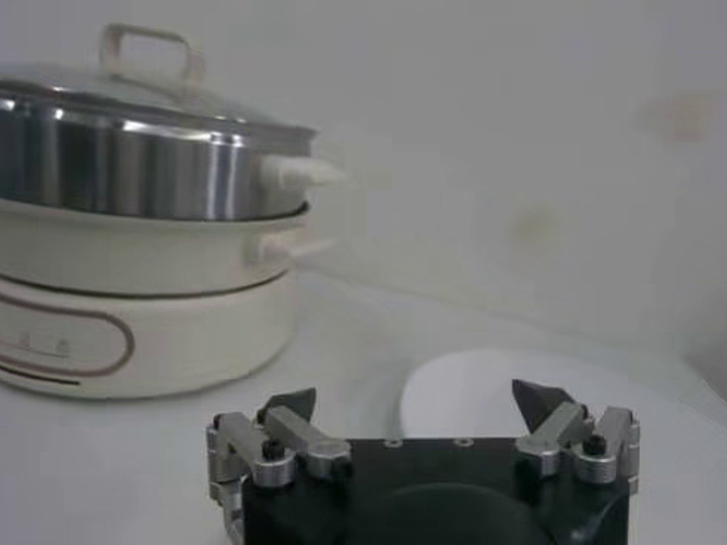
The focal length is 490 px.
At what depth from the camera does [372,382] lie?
47.8 centimetres

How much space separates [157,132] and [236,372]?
0.678 feet

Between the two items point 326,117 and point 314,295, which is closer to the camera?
point 314,295

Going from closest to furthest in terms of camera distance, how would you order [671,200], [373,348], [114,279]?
[114,279], [373,348], [671,200]

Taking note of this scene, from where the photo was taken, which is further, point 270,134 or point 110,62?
point 110,62

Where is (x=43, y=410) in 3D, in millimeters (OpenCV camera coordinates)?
(-235, 102, 370)

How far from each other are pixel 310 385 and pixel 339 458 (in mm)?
316

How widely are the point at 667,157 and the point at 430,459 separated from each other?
642 mm

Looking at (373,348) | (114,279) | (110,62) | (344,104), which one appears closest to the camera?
(114,279)

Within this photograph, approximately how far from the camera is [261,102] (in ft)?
2.541

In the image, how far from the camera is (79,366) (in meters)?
0.369

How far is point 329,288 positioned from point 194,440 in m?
0.382

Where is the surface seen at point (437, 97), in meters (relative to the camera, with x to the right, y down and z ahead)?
(0.105, -0.247, 0.686)

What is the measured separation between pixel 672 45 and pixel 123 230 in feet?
2.186

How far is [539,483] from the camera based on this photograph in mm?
141

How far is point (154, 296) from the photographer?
1.207ft

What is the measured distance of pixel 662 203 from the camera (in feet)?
2.084

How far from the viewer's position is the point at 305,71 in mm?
745

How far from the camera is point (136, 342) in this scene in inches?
14.61

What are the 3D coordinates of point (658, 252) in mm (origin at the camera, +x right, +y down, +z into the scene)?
(408, -28, 648)

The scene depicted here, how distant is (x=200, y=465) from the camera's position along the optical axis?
33.7 centimetres

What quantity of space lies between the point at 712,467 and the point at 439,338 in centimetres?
30.6

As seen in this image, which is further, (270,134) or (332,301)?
(332,301)
